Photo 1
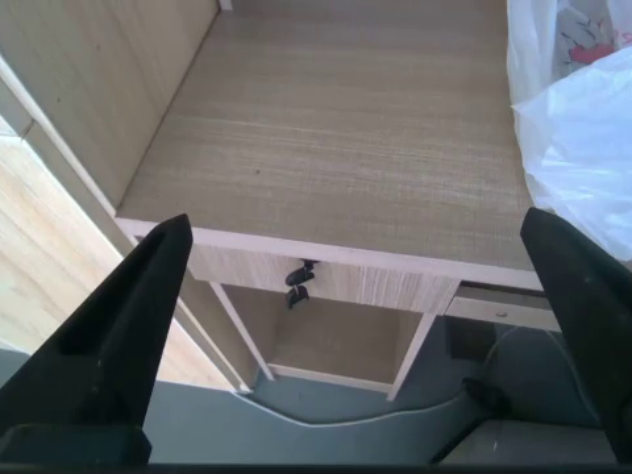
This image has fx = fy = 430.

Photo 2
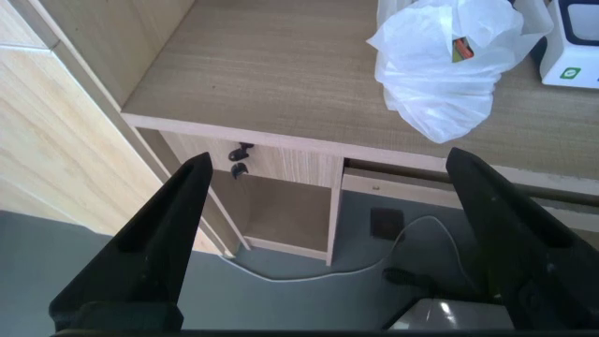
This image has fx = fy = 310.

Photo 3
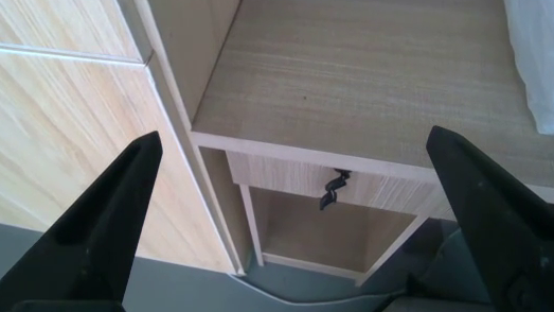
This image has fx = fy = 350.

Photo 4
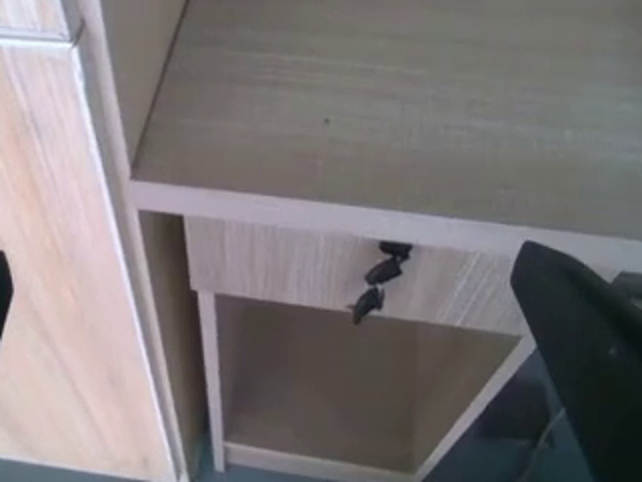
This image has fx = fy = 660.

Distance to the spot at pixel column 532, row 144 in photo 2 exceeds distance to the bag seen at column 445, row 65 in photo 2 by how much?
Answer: 2.9 inches.
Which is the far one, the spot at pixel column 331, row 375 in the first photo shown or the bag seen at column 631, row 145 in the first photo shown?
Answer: The spot at pixel column 331, row 375 in the first photo shown.
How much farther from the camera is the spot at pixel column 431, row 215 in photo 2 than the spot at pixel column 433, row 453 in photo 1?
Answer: 6.3 inches.
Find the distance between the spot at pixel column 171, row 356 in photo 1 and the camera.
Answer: 27.7 inches.
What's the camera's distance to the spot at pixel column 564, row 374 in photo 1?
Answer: 37.5 inches.
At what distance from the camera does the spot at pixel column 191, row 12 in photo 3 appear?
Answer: 12.6 inches.
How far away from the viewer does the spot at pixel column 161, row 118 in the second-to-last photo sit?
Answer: 13.1 inches.
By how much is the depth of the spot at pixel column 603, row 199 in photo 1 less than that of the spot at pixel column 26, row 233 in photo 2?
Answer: 31.0 inches.
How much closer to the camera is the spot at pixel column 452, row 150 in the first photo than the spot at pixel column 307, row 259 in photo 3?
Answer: 18.3 inches.
